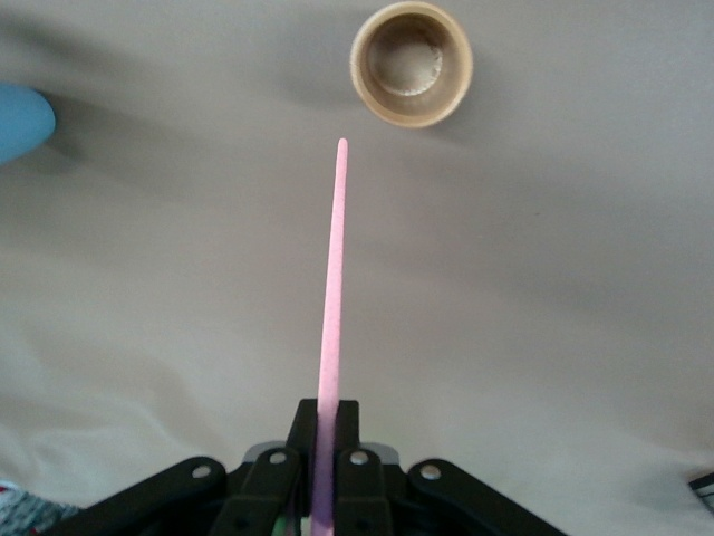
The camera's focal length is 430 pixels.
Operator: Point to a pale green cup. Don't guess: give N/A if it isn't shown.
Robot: N/A
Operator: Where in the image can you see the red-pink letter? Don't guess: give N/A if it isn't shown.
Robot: N/A
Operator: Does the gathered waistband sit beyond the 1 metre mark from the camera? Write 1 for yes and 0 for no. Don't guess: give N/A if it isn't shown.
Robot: N/A
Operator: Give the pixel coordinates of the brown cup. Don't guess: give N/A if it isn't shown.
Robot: <411, 64>
